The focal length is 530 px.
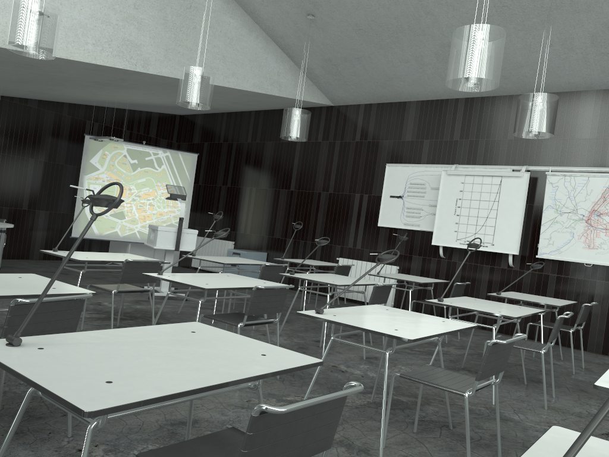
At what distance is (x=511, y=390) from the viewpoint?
14.1 ft

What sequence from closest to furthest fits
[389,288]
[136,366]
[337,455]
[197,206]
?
1. [136,366]
2. [337,455]
3. [389,288]
4. [197,206]

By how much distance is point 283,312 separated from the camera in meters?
6.83

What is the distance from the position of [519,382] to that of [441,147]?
4114 millimetres

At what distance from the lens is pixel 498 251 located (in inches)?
273

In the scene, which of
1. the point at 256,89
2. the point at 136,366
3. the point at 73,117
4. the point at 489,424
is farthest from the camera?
the point at 73,117

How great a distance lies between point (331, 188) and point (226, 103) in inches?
92.6

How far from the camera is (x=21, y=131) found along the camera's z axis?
8918 mm

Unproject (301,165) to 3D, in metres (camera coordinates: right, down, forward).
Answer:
(-0.06, -1.11, 9.36)

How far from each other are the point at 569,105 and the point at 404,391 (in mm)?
4853

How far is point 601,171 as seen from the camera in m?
6.51

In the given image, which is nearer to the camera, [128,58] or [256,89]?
[128,58]

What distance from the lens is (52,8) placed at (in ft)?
13.6

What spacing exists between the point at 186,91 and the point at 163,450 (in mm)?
4372

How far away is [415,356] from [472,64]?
282cm

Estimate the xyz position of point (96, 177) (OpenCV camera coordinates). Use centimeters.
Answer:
(-365, -90, 923)

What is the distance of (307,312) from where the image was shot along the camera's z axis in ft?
9.49

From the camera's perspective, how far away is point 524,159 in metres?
7.08

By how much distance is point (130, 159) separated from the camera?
9.49 m

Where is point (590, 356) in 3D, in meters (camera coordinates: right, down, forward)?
(3.36, 1.50, 6.20)

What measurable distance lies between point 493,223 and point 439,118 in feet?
6.13

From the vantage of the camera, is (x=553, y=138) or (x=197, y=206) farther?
(x=197, y=206)

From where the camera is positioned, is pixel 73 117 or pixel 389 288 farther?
pixel 73 117
